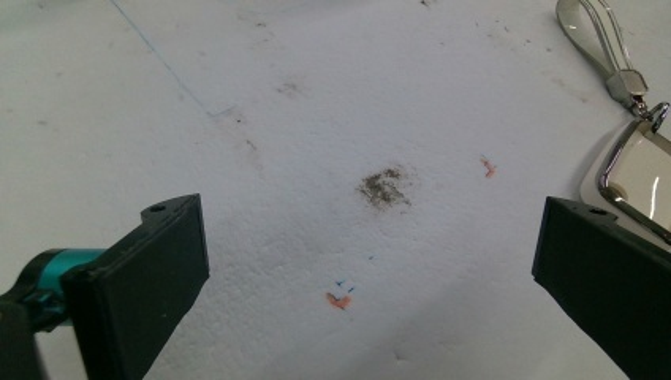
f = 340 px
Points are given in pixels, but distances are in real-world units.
Input: Based on this photo, what's the distance between point (633,274) and point (391,334)? Reply in plain English.
Output: 7.7 centimeters
Input: Please report the distance between the lens and point (391,334). Reply in plain English.
Output: The depth is 12.4 centimeters.
Input: How far is point (616,138) from me, looking through this camera? Reply in plain English.
Output: Somewhere near 17.6 centimeters.
Input: Distance from point (113,124) to point (616,138)? Reply in plain English.
Output: approx 24.8 centimeters
Input: Need the closer of point (633,274) and point (458,154) to the camera. Reply in plain English.
Output: It looks like point (633,274) is nearer.
Input: Point (285,46) is how far from the camera? Reply in plain English.
Output: I'd say 19.7 centimeters.
Input: Compute the depth of point (60,57) in camera coordinates. Reply in plain English.
Output: 17.3 centimeters from the camera.
